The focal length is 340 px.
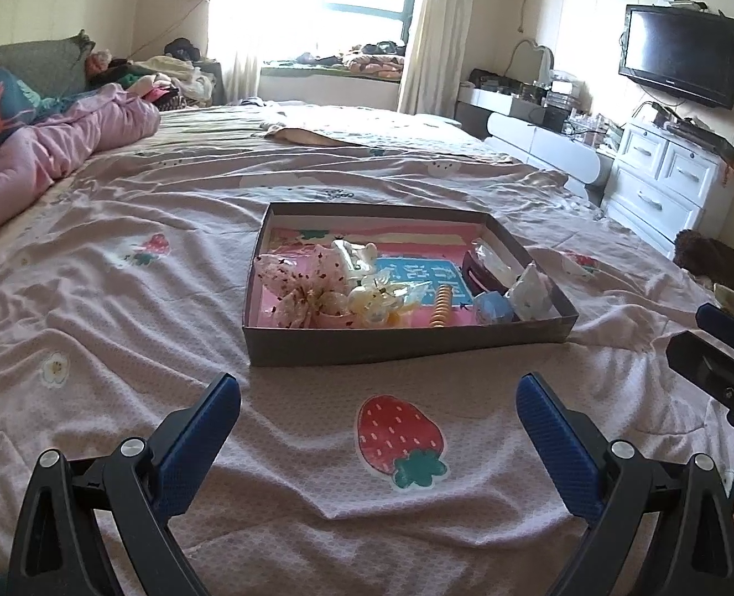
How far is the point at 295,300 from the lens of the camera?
0.275 m

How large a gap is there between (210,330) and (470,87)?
2900 millimetres

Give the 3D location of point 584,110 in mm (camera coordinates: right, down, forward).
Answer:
(1413, -1207, 1628)

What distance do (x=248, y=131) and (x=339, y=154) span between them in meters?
0.445

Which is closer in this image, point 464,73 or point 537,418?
point 537,418

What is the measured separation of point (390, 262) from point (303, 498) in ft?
0.896

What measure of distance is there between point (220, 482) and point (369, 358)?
143mm

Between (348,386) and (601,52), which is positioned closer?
(348,386)

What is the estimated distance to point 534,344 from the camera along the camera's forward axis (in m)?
0.288

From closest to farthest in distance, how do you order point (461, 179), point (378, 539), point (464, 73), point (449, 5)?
point (378, 539), point (461, 179), point (449, 5), point (464, 73)

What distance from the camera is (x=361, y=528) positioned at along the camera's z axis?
0.493 ft

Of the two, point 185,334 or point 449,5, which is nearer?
point 185,334

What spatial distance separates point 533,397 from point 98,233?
517mm

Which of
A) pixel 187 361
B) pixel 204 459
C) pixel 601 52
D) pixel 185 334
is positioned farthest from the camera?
pixel 601 52

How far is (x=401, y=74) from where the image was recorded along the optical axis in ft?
7.925

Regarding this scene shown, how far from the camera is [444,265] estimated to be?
1.279 feet

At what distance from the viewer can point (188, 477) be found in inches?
2.71

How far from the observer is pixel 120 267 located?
306 millimetres

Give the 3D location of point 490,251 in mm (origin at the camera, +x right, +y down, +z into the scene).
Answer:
(129, -48, 338)

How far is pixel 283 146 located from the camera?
2.617ft

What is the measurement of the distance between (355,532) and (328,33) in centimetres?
341.3

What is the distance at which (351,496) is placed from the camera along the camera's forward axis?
0.555ft

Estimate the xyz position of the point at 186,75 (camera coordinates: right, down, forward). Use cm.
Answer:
(-123.8, -148.1, 169.6)
